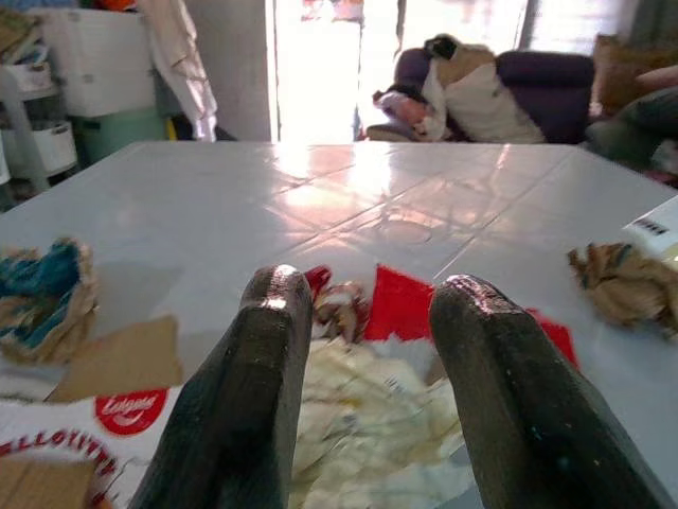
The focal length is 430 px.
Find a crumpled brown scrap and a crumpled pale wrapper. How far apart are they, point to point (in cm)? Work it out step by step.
Crumpled brown scrap: pixel (625, 285), depth ≈ 26.8 cm
Crumpled pale wrapper: pixel (372, 424), depth ≈ 16.2 cm
Offset across the image ≈ 17.2 cm
Depth offset = 26.8 - 16.2 = 10.6 cm
Straight-line distance = √(offset across the image² + depth offset²) = √(17.2² + 10.6²) = 20.2 cm
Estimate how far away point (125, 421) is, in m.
0.178
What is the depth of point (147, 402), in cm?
18.5
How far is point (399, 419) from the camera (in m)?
0.165
